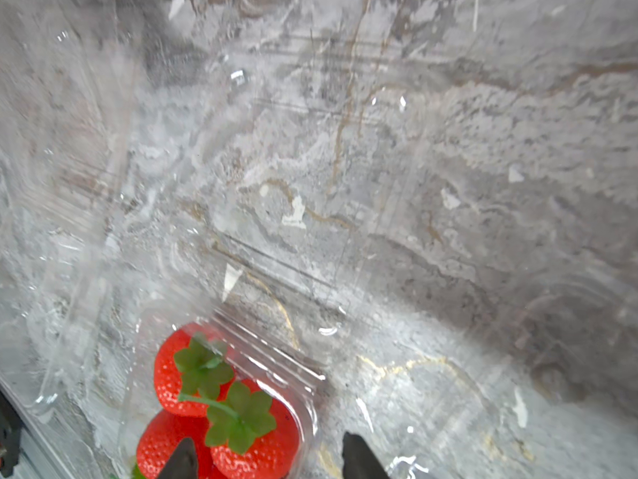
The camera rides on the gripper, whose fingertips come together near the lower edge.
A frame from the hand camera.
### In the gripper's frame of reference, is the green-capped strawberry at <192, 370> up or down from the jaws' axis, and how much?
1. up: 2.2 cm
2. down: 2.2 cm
2

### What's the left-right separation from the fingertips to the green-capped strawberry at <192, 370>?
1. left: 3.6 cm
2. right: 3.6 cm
1

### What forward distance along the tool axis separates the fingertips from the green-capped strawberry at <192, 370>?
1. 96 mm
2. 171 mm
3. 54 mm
3

